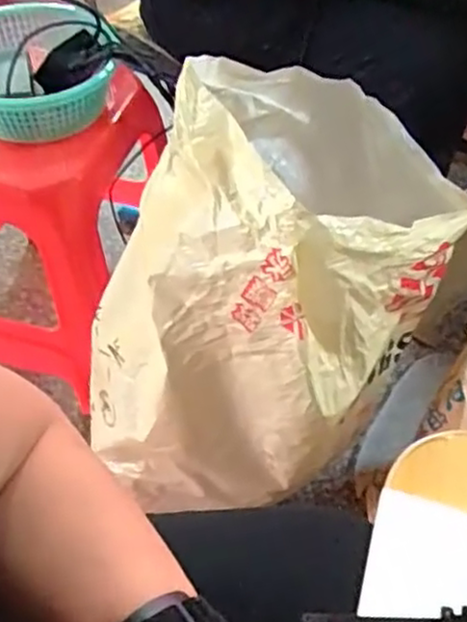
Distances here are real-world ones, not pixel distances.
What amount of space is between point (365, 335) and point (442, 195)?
0.658ft

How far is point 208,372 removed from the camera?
773 millimetres

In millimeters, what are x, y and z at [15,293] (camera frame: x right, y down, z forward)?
(-445, -37, 1428)

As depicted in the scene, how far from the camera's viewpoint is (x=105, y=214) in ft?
4.738

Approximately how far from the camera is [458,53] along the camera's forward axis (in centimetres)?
92.1

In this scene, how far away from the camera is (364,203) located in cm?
83.8

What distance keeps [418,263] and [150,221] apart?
0.295 m

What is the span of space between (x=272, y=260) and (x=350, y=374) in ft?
0.655

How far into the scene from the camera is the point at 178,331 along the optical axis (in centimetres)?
74.8

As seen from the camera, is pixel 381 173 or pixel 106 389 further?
pixel 106 389

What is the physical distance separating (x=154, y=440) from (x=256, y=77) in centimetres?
44.9

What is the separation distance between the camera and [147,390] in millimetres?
844

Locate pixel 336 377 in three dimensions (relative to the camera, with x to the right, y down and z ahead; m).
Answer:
(0.111, 0.072, 0.739)

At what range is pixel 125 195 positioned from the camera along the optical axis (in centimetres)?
139.7

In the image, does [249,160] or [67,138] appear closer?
[249,160]

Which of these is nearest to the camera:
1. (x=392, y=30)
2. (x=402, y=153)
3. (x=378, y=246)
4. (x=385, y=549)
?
(x=385, y=549)

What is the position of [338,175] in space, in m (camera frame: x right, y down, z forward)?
(0.131, -0.169, 0.846)

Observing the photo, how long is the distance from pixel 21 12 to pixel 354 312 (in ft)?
2.202

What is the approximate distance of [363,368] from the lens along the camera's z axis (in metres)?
0.751

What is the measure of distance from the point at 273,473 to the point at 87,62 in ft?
2.003

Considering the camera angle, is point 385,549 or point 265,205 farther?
point 265,205

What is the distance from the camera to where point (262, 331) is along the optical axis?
2.234 ft

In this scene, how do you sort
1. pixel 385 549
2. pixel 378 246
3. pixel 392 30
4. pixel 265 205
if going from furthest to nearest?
pixel 392 30 → pixel 378 246 → pixel 265 205 → pixel 385 549
